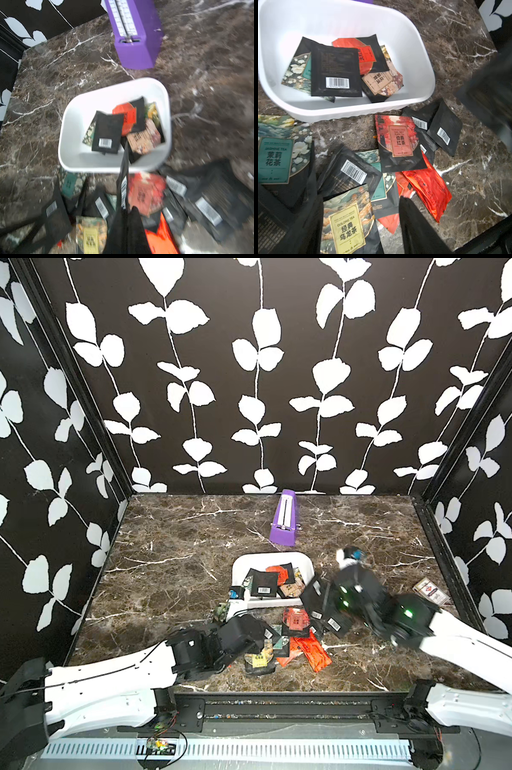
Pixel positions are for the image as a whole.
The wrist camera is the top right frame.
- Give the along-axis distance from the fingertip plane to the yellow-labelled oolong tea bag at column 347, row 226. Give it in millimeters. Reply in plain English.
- Measured along the approach axis, the fingertips are short of the yellow-labelled oolong tea bag at column 347, row 226 by 43 mm.
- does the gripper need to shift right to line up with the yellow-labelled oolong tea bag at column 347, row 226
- No
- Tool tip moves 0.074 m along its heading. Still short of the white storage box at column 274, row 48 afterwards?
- Yes
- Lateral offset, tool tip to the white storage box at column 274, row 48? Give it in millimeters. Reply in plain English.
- Laterally, the white storage box at column 274, row 48 lies away from the gripper tips by 128 mm left.
